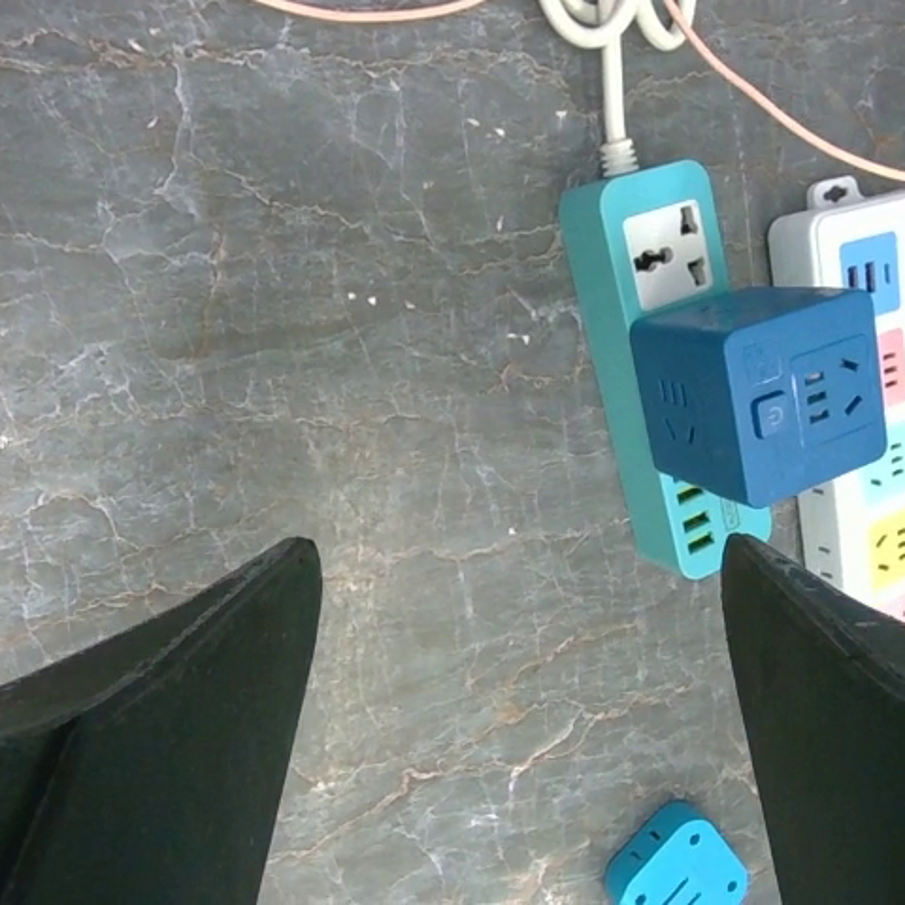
For the next grasp on the teal power strip located at [649, 246], shift left or shift right?
[a] right
[b] left
a
Am I, at my fingertips, closer than 0.2 m to the blue cube adapter located at [751, 387]?
[a] Yes
[b] No
a
Estimate how much forward motion is left before the fingertips draw level with the teal power strip located at [649, 246].
[a] 0.252 m
[b] 0.387 m
[c] 0.595 m
[d] 0.164 m
d
